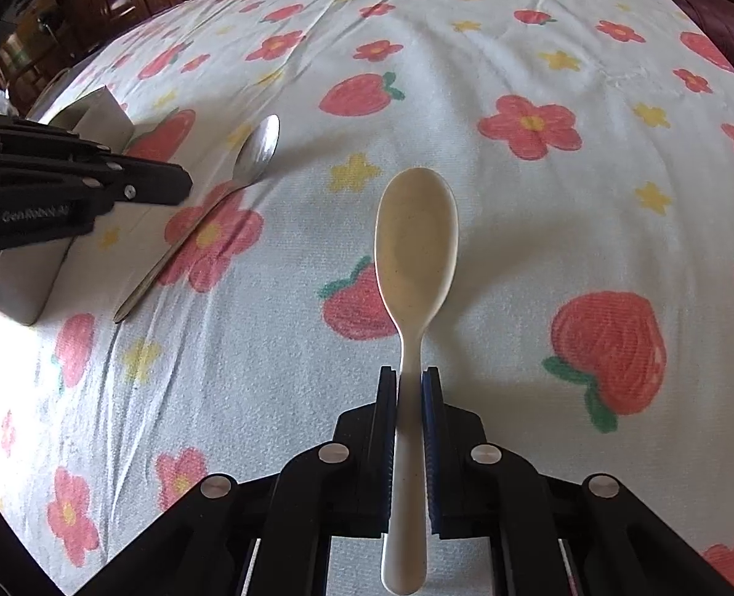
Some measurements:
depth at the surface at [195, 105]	26.3 cm
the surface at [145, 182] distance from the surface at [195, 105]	16.6 cm
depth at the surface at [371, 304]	14.8 cm
